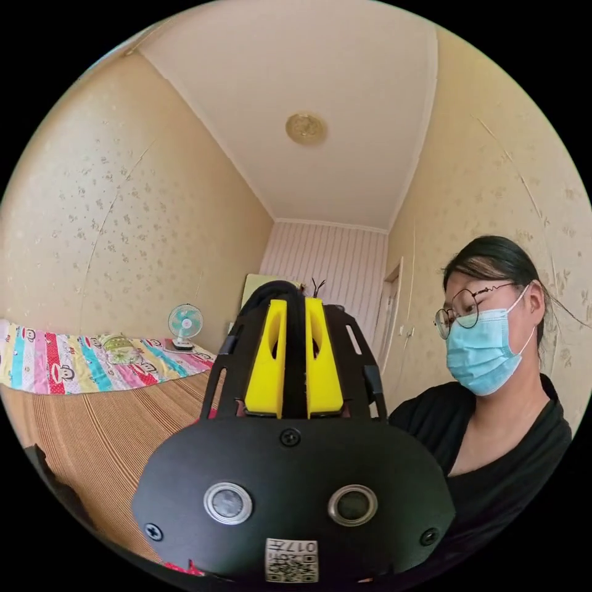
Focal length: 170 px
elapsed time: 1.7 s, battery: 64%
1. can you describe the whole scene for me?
a black gripper with yellow jaws fills the middle of a round wide-angle view. on the left is a bed with a brown woven-looking mat, a colourful striped cloth and a small teal fan, and on the right is a person in a black top, glasses and a blue mask. the walls have patterned beige wallpaper and there's a round fixture on the pale ceiling.
2. Please estimate how far the point at (264,185) lies from the small teal desk fan at (185,325). Answer in a sentence.
The distance of the point at (264,185) from the small teal desk fan at (185,325) is about 2.56 m.
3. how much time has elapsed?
1.7 seconds have elapsed.
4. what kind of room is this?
a bedroom, by the look of it
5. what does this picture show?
a fisheye view of a bedroom with a black and yellow gripper in front and a person in a face mask and glasses beside it.
